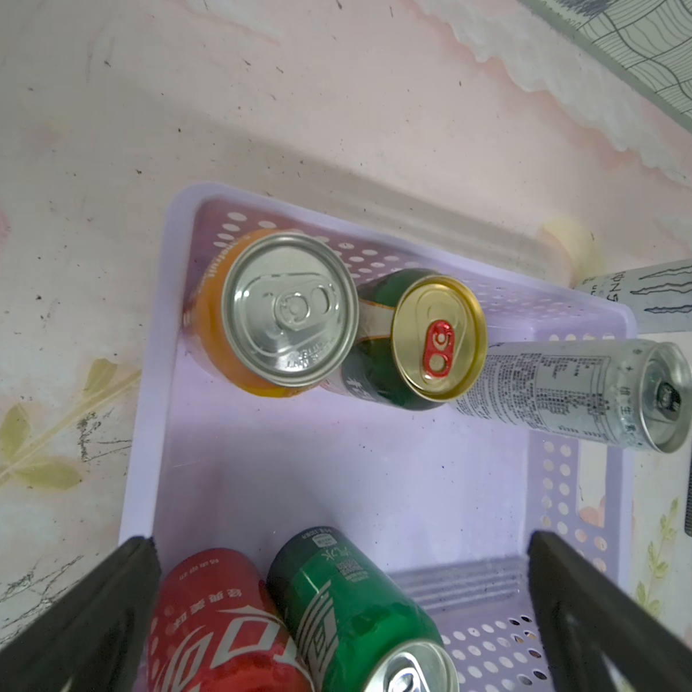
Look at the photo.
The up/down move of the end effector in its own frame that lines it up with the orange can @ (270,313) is 3 centimetres up.
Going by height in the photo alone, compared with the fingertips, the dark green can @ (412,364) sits higher.
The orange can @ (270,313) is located 8 centimetres from the end effector's fingertips.
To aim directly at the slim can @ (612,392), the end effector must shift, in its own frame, down.
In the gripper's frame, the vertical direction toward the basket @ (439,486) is down.
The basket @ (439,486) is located 24 centimetres from the end effector's fingertips.
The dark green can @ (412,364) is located 9 centimetres from the end effector's fingertips.
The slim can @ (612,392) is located 18 centimetres from the end effector's fingertips.
